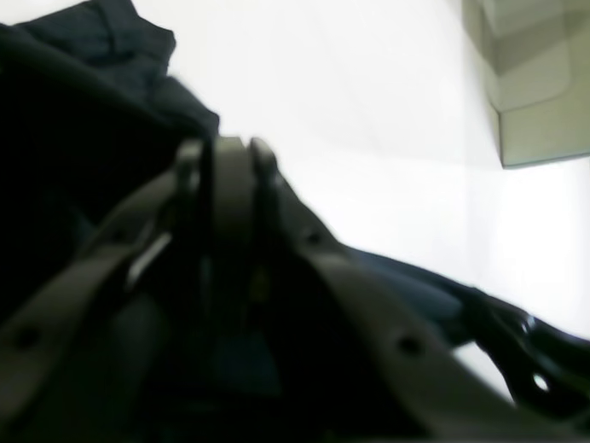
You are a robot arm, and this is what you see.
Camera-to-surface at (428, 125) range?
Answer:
about 0.589m
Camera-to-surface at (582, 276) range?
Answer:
about 1.126m
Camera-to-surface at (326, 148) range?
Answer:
about 0.405m
